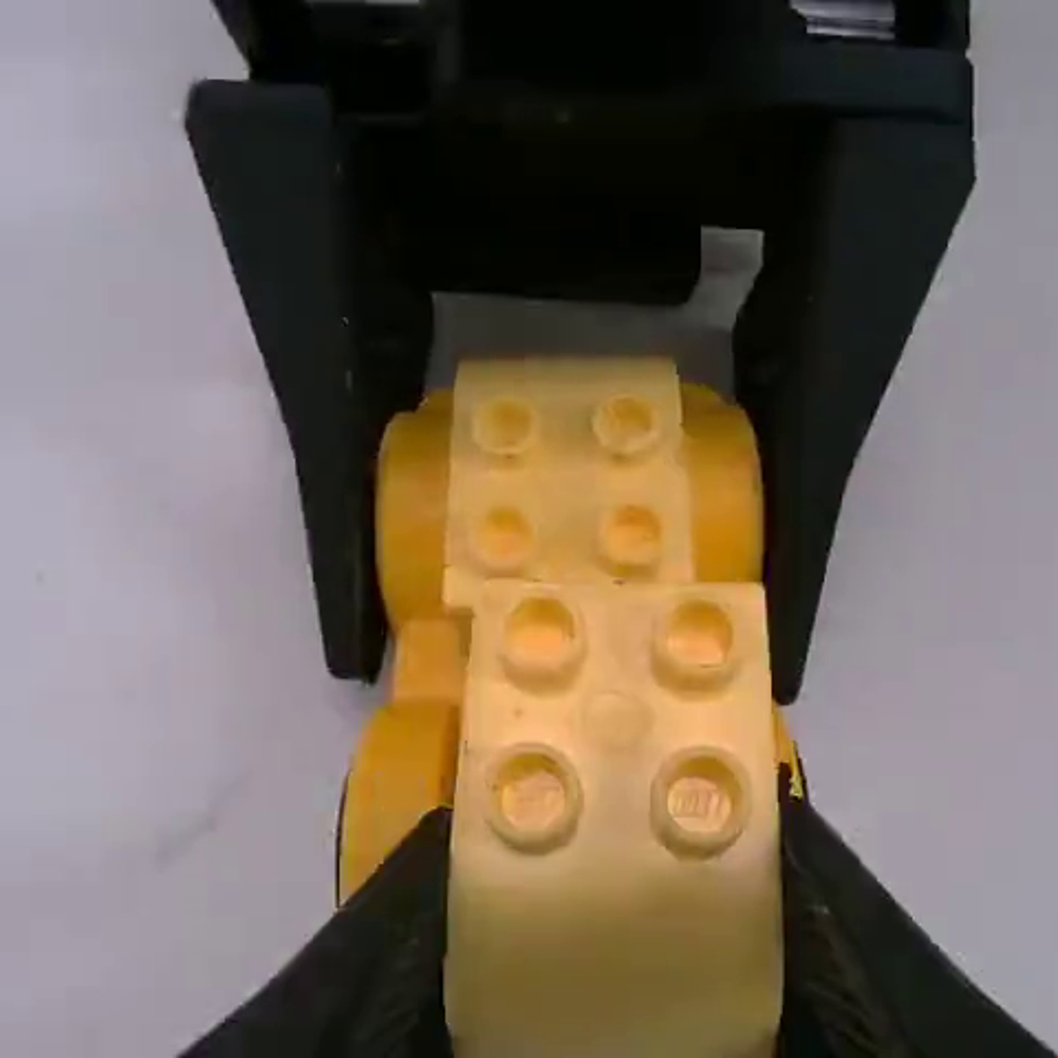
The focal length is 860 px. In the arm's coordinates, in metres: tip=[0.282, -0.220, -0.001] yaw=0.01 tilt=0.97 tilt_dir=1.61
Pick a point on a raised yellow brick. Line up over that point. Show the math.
Raised yellow brick: pixel (616, 929)
Where the gripper would land: (618, 849)
Error right in the image ≈ 0.001 m
Error up in the image ≈ -0.010 m
Image right, in the arm's axes = (cos(yaw), sin(yaw)) = (cos(0.01), sin(0.01)) = (1.000, 0.010)
Image up, in the arm's axes = (-sin(yaw), cos(yaw)) = (-0.010, 1.000)
Move = error right · image right + error up · image up = 0.001 · (1.000, 0.010) + (-0.010) · (-0.010, 1.000) = (0.001, -0.010) m
Target = tip + move = (0.282, -0.220) + (0.001, -0.010) = (0.283, -0.230) m
Length of the move = √(0.001² + (-0.010)²) = 0.010 m
Lined up before moving (within 0.02 m)? 0.010 < 0.02, so yes
